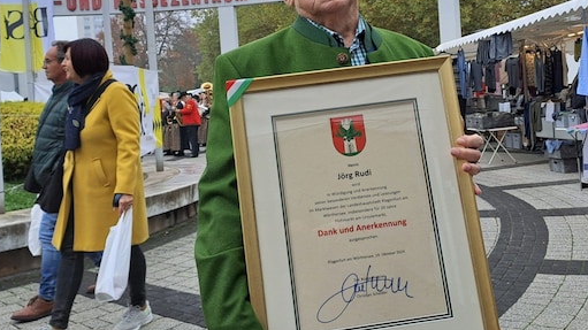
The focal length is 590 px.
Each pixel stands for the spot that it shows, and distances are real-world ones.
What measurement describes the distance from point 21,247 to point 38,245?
1497mm

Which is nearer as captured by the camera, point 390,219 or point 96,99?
point 390,219

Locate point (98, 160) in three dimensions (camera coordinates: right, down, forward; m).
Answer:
(-1.23, -0.03, 3.84)

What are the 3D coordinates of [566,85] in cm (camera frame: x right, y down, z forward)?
(637, -185, 1340)

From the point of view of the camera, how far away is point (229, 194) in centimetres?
149

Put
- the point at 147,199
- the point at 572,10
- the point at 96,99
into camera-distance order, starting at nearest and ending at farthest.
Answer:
the point at 96,99, the point at 147,199, the point at 572,10

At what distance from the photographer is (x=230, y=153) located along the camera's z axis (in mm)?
1502

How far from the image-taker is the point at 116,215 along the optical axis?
3868 millimetres

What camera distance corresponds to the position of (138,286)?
421cm

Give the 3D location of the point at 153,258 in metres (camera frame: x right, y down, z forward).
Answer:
(-1.42, 0.95, 6.20)

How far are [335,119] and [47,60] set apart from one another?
141 inches

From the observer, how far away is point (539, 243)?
18.6ft

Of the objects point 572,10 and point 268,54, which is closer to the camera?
point 268,54

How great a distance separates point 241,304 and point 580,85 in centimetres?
914

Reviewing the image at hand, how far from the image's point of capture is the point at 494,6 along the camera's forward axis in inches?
850

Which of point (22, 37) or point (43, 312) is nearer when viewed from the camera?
point (43, 312)

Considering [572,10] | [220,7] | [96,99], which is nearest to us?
[96,99]

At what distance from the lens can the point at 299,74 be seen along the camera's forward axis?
139 centimetres

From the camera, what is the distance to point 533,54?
1495 cm

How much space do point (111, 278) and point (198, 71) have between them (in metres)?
44.2

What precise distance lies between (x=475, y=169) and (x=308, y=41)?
0.60 meters

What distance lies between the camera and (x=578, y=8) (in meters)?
8.49

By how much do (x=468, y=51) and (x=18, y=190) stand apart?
13686 mm
